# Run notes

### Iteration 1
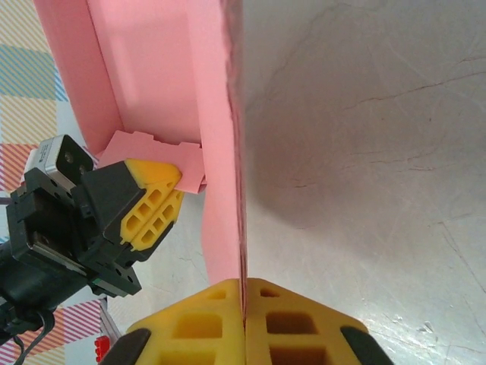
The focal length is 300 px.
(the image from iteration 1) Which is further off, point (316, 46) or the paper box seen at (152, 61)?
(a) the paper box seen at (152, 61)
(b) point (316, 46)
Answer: a
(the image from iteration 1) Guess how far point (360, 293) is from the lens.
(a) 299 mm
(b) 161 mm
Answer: b

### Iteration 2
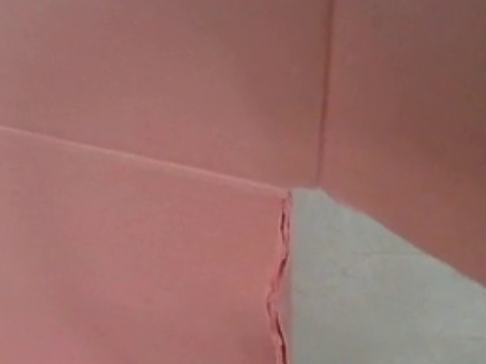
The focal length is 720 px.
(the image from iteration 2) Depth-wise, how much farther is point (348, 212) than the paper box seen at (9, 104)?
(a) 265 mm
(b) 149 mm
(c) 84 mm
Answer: b

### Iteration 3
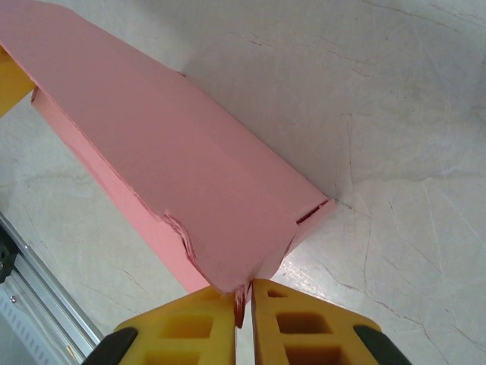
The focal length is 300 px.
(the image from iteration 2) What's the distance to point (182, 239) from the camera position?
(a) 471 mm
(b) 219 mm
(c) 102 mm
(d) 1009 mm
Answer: c
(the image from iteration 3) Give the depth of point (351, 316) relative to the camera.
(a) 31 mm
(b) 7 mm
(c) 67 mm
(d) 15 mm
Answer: c
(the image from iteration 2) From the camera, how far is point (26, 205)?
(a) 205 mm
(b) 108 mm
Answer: b
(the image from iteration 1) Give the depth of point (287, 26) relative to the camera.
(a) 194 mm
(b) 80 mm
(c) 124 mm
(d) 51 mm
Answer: a
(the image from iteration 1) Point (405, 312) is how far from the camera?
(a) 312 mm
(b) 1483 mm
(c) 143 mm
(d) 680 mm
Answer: c
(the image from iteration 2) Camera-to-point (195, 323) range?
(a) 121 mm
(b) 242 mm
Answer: a
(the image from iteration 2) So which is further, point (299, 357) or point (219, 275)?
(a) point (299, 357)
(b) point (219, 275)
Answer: a
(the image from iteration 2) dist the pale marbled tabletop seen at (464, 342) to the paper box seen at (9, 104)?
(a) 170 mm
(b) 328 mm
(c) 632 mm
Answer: a
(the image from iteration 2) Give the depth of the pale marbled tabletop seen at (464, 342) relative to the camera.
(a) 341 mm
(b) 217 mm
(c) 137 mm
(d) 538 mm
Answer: b
